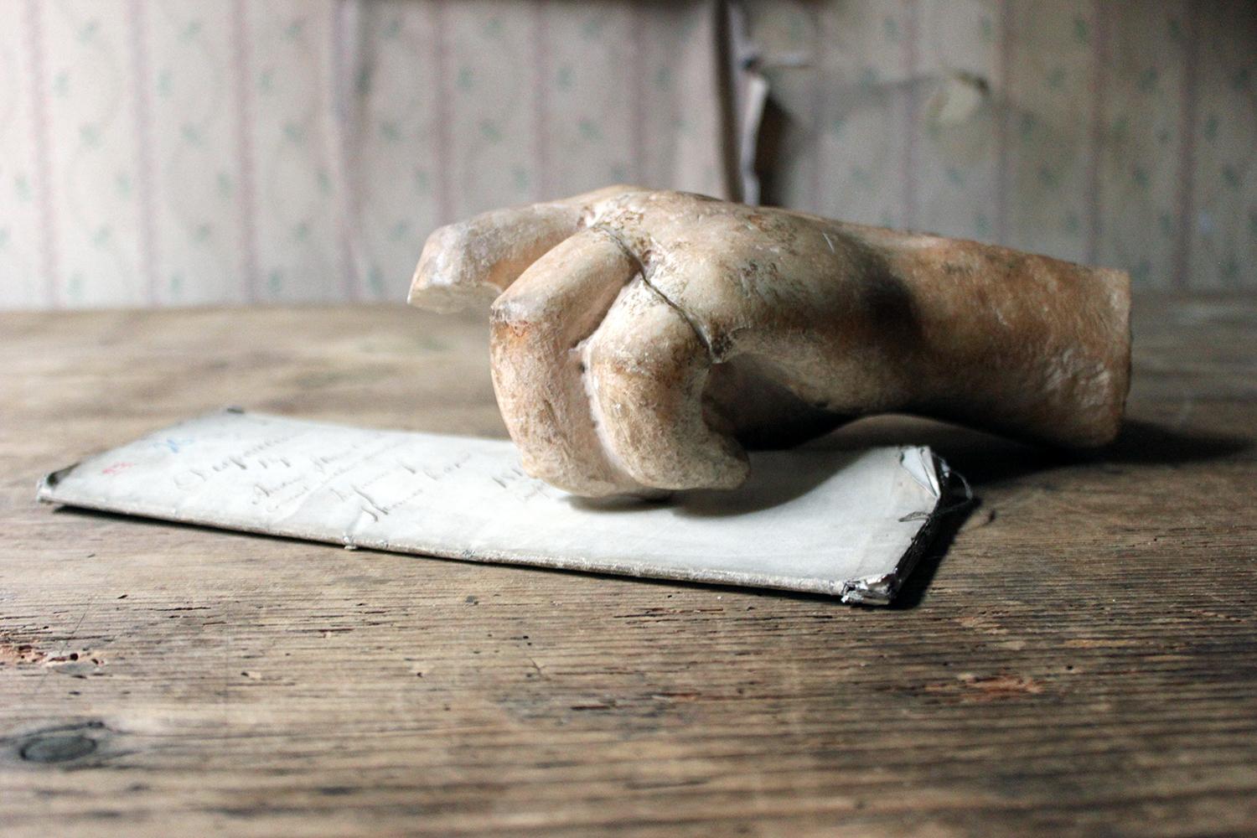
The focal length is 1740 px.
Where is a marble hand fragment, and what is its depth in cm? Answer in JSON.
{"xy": [762, 332], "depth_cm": 41.7}
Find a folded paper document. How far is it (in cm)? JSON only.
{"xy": [517, 510], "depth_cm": 43.5}
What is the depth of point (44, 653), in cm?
36.1
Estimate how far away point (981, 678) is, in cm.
34.5
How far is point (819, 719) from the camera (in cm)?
33.1
